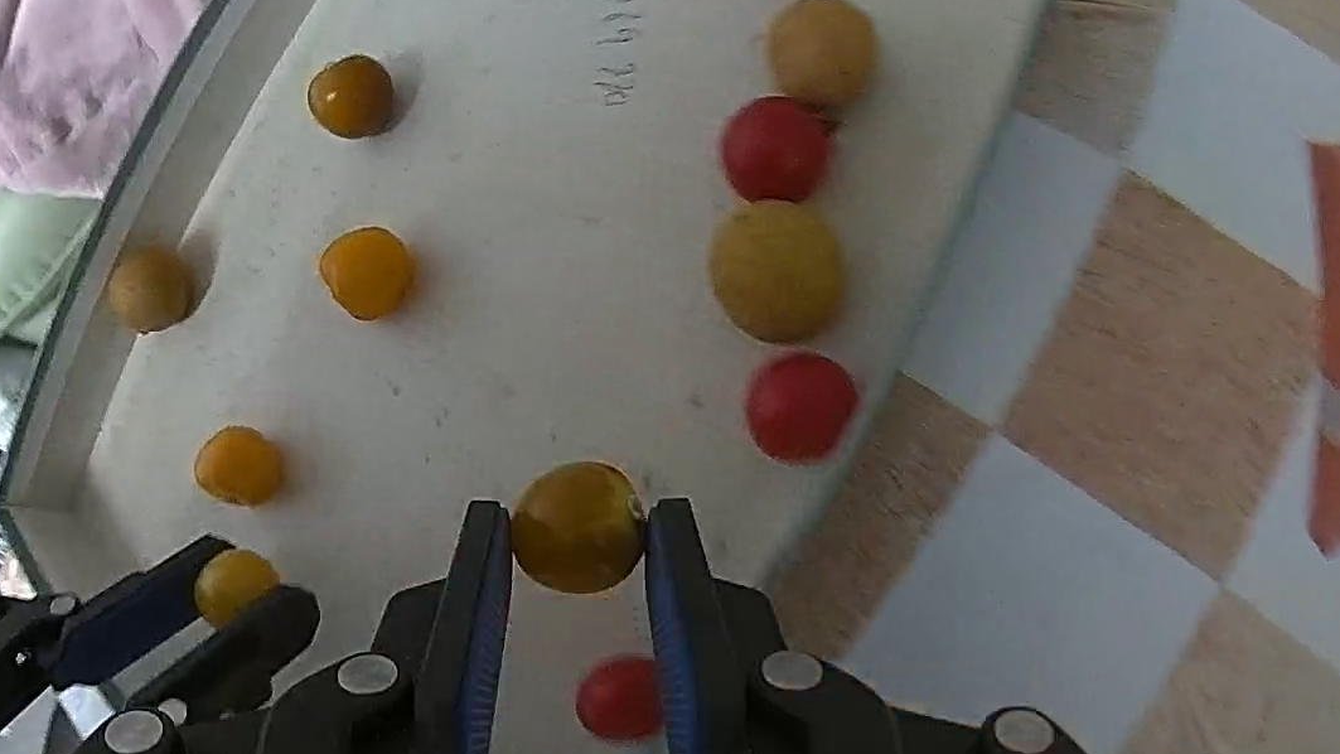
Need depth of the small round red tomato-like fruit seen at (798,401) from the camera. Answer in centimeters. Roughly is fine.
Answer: 14 centimeters
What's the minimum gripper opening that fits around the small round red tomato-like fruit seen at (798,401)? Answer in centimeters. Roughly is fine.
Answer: 2 centimeters
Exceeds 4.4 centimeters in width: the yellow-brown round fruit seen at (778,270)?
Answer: No
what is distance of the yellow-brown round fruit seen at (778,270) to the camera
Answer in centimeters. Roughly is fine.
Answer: 14 centimeters
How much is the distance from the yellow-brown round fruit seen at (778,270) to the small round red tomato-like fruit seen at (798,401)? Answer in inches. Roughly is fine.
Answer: 1 inch
